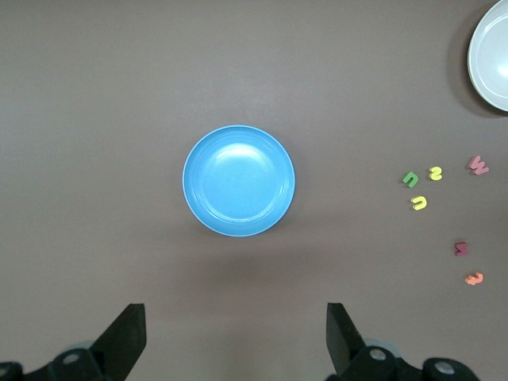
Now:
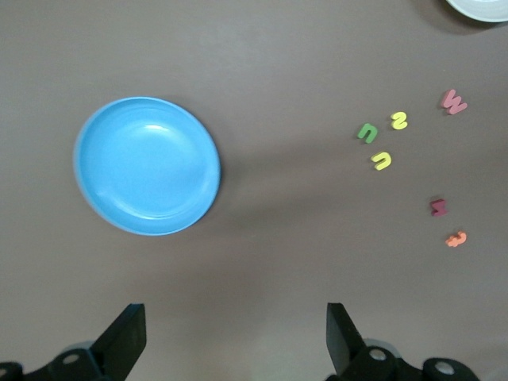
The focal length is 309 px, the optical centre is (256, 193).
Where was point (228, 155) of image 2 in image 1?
[299, 180]
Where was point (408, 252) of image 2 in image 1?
[433, 284]
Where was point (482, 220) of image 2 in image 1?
[497, 265]
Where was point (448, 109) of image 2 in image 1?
[474, 170]
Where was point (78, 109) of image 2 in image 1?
[192, 128]
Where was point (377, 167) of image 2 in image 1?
[415, 207]
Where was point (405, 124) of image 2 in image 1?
[440, 176]
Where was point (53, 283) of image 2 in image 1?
[130, 267]
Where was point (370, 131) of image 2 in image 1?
[412, 178]
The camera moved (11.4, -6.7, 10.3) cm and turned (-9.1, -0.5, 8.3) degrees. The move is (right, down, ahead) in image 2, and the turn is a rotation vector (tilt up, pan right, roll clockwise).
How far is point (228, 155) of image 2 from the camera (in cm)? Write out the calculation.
Same point in image 1: (299, 180)
Lens distortion: small
With the camera's turn undone = (299, 180) rotated by (9.1, 0.5, -8.3) degrees = (297, 124)
Disparity in x = 297 - 228 = 69 px
Pixels from centre = 297 - 256 = 41 px
Depth = (focal length × move right - pixels from centre × move ahead) / disparity = (309 × 11.4 - 41 × 10.3) / 69 = (3522.6 - 422.3) / 69 = 3100.3 / 69 = 44.9 cm
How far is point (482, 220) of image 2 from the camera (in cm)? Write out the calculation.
Same point in image 1: (497, 265)
Lens distortion: small
With the camera's turn undone = (497, 265) rotated by (9.1, 0.5, -8.3) degrees = (502, 180)
Disparity in y = 180 - 220 = -40 px
Pixels from centre = 180 - 193 = -13 px
Depth = (focal length × move down - pixels from centre × move ahead) / disparity = (309 × (-6.7) - (-13) × 10.3) / (-40) = (-2070.3 - (-133.9)) / (-40) = -1936.4 / (-40) = 48.4 cm
